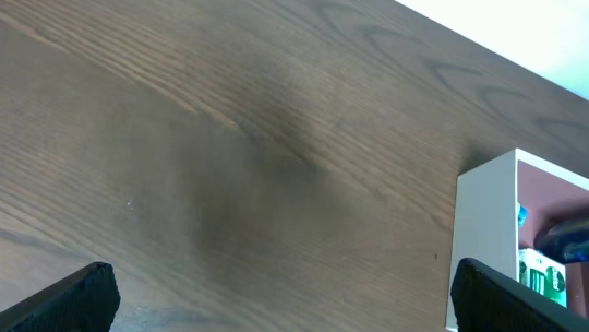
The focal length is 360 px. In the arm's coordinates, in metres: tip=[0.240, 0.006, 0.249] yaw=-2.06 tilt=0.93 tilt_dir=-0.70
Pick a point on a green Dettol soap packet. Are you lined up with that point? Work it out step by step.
Green Dettol soap packet: pixel (541, 272)
Spot straight below the gripper: (195, 308)
Offset right in the picture ≈ 0.377 m
Offset up in the picture ≈ 0.041 m
Picture right, in the arm's axes = (cos(yaw), sin(yaw)) = (cos(-2.06), sin(-2.06)) = (-0.470, -0.883)
Picture up, in the arm's axes = (-sin(yaw), cos(yaw)) = (0.883, -0.470)
Move = offset right * picture right + offset up * picture up = 0.377 * (-0.470, -0.883) + 0.041 * (0.883, -0.470) = (-0.141, -0.352) m
New position = tip + move = (0.240, 0.006) + (-0.141, -0.352) = (0.099, -0.346) m
Length of the move = sqrt((-0.141)^2 + (-0.352)^2) = 0.379 m
Lined up (within 0.02 m)? 0.379 >= 0.02, so no
